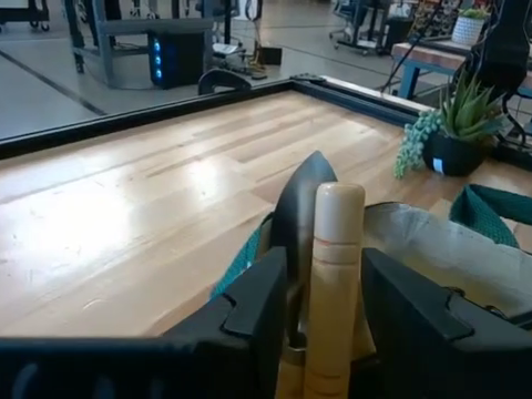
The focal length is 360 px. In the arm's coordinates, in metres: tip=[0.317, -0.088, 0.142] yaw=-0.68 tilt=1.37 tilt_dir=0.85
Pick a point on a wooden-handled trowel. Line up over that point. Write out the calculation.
Wooden-handled trowel: pixel (334, 261)
Where the gripper would land: (322, 265)
Gap right in the picture ~ 0.001 m
Gap up in the picture ~ -0.004 m
Picture right, in the arm's axes = (cos(yaw), sin(yaw)) = (cos(-0.68), sin(-0.68)) = (0.778, -0.629)
Picture up, in the arm's axes = (-sin(yaw), cos(yaw)) = (0.629, 0.778)
Move = gap right * picture right + gap up * picture up = 0.001 * (0.778, -0.629) + (-0.004) * (0.629, 0.778) = (-0.002, -0.004) m
Target = tip + move = (0.317, -0.088) + (-0.002, -0.004) = (0.315, -0.092) m
Distance to move = sqrt((-0.002)**2 + (-0.004)**2) = 0.004 m
Already lined up (within 0.02 m)? 0.004 < 0.02, so yes
